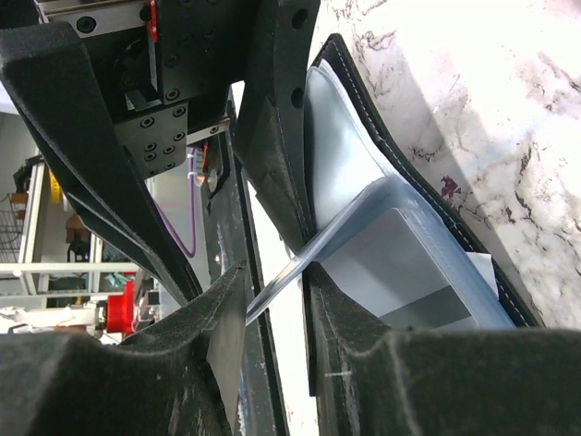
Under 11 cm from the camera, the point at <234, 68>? nope
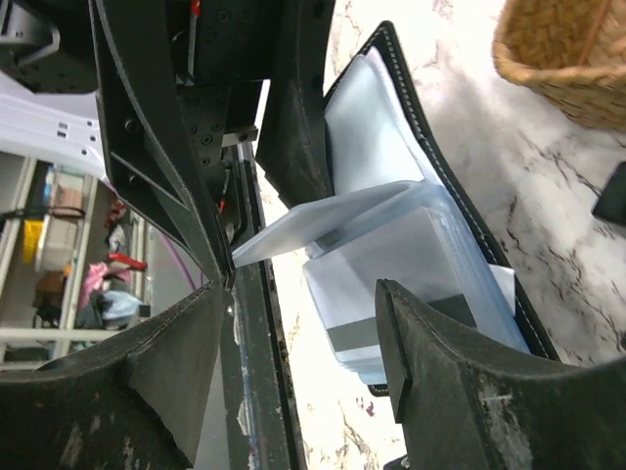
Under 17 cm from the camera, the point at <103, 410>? yep
